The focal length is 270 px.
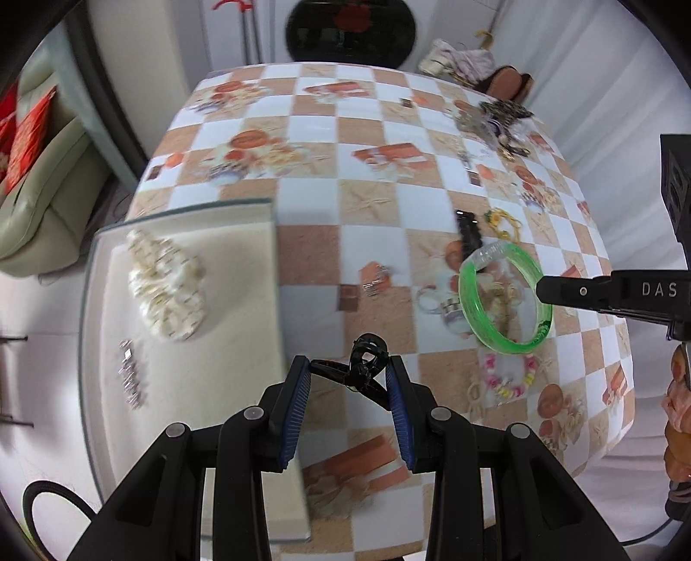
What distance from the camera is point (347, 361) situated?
0.724 ft

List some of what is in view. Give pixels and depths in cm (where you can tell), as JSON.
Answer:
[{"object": "cream scrunchie", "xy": [166, 287], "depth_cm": 19.3}, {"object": "grey tray", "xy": [268, 276], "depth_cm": 23.1}, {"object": "sofa", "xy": [39, 173]}, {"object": "blurred sparkly clip", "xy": [130, 380], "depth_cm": 17.5}]

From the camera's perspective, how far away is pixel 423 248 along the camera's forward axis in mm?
265

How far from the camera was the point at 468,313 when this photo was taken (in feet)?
0.450

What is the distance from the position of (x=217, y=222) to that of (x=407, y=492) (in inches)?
12.31

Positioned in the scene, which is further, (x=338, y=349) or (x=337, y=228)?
(x=337, y=228)

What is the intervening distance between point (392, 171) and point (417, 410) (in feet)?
0.932

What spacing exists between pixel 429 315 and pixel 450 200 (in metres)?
0.152

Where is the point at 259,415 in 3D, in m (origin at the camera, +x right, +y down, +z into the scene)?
(-0.029, 0.039, 0.077)

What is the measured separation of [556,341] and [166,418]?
430 millimetres

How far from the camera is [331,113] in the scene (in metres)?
0.318

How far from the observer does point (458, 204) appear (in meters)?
0.293

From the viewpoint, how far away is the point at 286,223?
254 mm

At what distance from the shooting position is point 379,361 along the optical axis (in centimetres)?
11.8

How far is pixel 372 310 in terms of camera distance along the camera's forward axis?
0.238m

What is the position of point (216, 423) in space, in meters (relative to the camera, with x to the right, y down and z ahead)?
(-0.110, 0.107, 0.184)

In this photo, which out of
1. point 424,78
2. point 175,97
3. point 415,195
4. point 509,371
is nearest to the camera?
point 509,371

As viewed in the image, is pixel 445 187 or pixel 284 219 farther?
pixel 445 187
